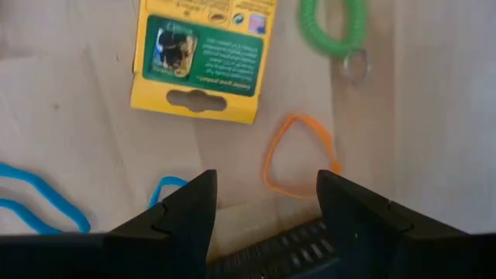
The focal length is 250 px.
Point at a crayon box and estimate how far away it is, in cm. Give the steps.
Location: (203, 57)
Edge pixels: (135, 50), (265, 62)
Size in the image = √((265 - 135)² + (62 - 50)²) = 131 px
Real size ≈ 7.0 cm
Depth = focal length · real size / size in the image = 250 · 7.0 / 131 = 13.4 cm
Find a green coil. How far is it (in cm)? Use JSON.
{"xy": [333, 22], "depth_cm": 15.6}
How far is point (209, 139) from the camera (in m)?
0.16
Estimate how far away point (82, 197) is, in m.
0.15
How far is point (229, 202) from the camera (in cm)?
17.2
